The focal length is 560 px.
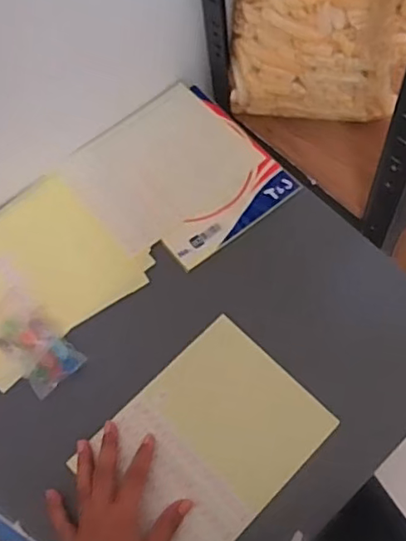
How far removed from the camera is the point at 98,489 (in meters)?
0.494

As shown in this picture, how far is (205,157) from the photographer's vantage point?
2.180 feet

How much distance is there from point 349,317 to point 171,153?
0.280 metres

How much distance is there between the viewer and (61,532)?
1.640 ft

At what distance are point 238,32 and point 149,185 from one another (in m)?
0.193

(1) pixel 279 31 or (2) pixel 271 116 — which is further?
(2) pixel 271 116

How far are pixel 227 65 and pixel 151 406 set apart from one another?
0.396 m

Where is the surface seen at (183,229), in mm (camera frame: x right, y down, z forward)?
(-19, -44, 626)

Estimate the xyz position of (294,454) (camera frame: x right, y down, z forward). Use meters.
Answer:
(0.087, 0.172, 0.516)

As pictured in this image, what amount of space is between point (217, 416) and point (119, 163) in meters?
0.314

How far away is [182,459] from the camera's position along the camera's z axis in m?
0.529

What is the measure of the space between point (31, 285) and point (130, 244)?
0.109 metres

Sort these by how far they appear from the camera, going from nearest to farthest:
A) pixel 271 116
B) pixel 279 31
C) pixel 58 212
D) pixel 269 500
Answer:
pixel 269 500
pixel 279 31
pixel 58 212
pixel 271 116

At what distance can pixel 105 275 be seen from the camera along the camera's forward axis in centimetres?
60.7

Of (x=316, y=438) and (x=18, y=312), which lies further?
(x=18, y=312)

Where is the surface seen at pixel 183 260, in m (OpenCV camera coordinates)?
(-0.018, -0.010, 0.610)

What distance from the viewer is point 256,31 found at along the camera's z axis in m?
0.604

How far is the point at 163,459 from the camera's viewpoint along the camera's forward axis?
1.738ft

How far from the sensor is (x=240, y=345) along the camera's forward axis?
551 millimetres

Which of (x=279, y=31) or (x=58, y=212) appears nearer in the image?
(x=279, y=31)

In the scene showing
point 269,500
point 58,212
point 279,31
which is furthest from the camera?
point 58,212

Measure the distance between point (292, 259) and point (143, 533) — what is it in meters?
0.310

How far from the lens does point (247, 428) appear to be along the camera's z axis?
0.530 meters
